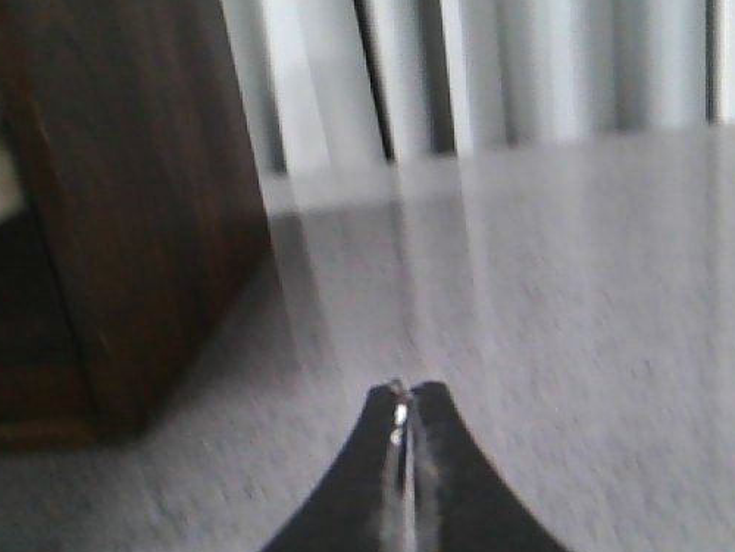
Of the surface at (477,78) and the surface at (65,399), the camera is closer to the surface at (65,399).
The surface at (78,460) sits 324 millimeters from the camera.
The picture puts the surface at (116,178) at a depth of 322 millimeters.
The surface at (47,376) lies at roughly 313 millimeters from the camera.
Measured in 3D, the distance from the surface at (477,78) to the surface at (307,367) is 438 millimeters.
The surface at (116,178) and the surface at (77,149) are 29 millimeters apart.
